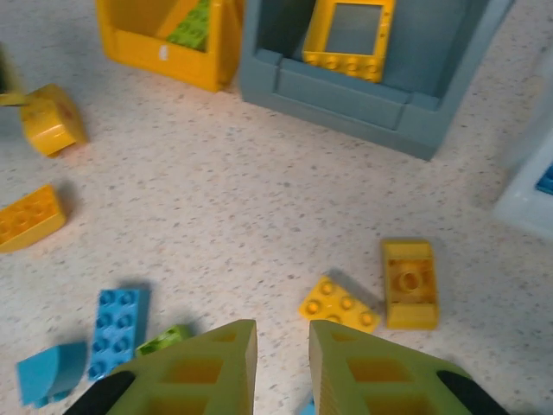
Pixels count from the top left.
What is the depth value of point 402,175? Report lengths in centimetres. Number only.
26.8
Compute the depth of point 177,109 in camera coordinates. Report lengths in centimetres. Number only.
31.3
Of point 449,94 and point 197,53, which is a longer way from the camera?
point 197,53
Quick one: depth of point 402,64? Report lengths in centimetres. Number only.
29.3
